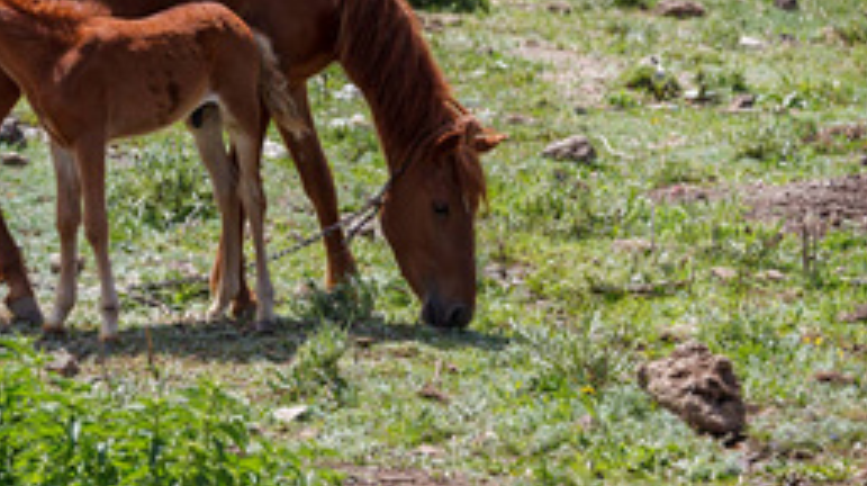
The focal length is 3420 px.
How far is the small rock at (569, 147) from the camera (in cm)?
2148.4
